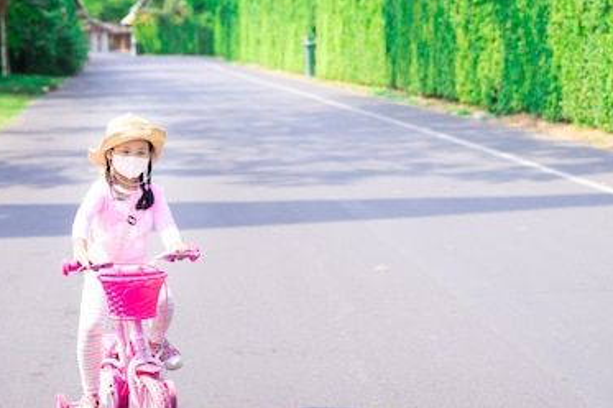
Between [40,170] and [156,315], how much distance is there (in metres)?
10.9

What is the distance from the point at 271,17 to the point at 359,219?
49287 mm

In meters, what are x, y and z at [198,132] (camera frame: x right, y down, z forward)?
(-1.79, -1.18, 21.04)

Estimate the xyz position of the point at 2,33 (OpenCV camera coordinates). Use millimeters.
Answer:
(-10377, -5810, 43522)

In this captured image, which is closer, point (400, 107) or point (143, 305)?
point (143, 305)

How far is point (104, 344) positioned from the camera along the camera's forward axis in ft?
17.7

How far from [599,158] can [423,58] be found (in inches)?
549

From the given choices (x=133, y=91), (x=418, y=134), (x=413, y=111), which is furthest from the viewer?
(x=133, y=91)

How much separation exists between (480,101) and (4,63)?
2373 centimetres

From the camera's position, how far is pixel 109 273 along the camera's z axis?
4846 millimetres

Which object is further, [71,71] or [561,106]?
[71,71]

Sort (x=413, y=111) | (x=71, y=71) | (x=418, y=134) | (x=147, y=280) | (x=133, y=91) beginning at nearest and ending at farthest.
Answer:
(x=147, y=280)
(x=418, y=134)
(x=413, y=111)
(x=133, y=91)
(x=71, y=71)

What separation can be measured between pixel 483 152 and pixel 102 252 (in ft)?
40.0

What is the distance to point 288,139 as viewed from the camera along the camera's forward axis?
771 inches

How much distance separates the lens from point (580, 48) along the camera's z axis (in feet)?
64.7

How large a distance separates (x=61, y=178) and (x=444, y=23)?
1465cm

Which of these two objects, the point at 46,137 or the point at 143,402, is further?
the point at 46,137

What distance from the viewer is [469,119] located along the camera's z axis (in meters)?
23.7

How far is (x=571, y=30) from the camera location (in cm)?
2009

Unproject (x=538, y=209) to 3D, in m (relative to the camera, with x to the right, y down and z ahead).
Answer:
(2.13, 0.05, 11.62)

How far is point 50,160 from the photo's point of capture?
16.8 m

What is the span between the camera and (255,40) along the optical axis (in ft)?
219

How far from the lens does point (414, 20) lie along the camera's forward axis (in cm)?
3027
